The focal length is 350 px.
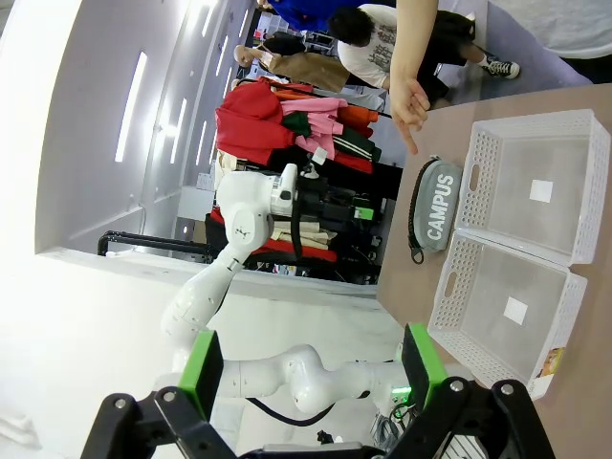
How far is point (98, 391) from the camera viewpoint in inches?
73.16

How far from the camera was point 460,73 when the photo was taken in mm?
2138

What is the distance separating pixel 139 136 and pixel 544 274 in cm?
369.6

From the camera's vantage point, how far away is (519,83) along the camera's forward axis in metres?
1.53

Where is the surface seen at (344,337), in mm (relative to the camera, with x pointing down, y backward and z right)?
(624, -2087, 215)

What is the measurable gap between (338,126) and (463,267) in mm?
1397

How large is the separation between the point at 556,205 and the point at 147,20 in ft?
11.03

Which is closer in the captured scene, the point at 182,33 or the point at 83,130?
the point at 83,130

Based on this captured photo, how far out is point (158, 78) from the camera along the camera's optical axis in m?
3.32

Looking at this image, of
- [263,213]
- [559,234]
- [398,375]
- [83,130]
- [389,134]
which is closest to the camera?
[559,234]

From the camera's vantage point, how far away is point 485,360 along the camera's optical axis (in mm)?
526

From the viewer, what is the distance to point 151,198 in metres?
4.24

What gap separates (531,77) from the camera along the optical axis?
4.727 feet

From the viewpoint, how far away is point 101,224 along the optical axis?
2.72 metres

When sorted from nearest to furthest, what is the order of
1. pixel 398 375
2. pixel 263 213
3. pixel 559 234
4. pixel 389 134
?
pixel 559 234
pixel 263 213
pixel 398 375
pixel 389 134

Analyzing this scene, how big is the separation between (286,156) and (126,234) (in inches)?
45.08

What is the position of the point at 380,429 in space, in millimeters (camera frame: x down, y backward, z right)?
(699, -1106, 253)

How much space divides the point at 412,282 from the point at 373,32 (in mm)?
1390

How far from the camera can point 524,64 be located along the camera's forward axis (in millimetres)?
1484

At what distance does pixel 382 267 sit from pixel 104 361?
1.85 m

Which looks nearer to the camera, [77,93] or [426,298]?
[426,298]

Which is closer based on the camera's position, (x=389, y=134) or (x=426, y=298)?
(x=426, y=298)

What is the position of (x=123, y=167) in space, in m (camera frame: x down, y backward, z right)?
(-0.669, -3.011, -1.816)
